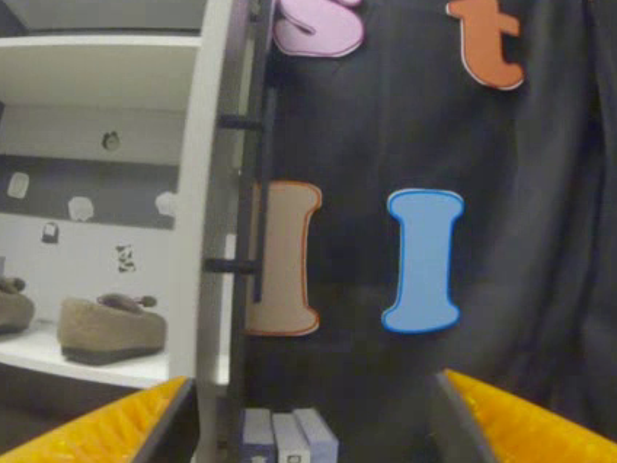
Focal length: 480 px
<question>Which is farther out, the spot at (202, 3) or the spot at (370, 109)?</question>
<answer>spot at (370, 109)</answer>
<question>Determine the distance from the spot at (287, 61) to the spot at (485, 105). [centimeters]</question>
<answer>44.2</answer>
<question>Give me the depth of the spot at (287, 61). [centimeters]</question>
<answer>88.7</answer>
